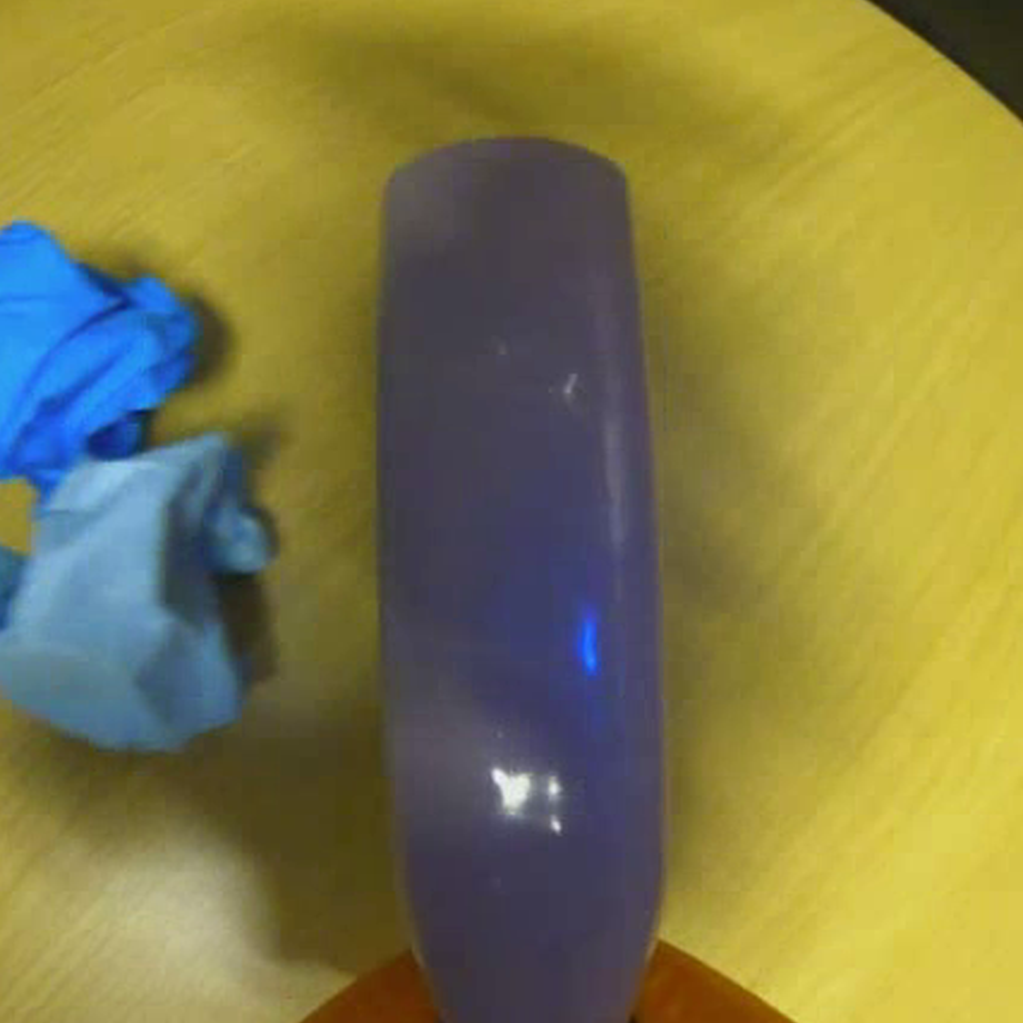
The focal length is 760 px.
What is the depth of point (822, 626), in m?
0.141
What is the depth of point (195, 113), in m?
0.114
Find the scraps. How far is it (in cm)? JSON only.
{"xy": [85, 497], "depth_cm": 9.5}
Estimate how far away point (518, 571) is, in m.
0.093
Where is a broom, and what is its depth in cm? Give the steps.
Location: (523, 580)
Edges: (391, 795), (664, 785)
Apparent size = √((664 - 391)² + (795 - 785)²) = 273 px
Actual size ≈ 3.6 cm
Distance = focal length · actual size / apparent size = 760 · 3.6 / 273 = 10.0 cm
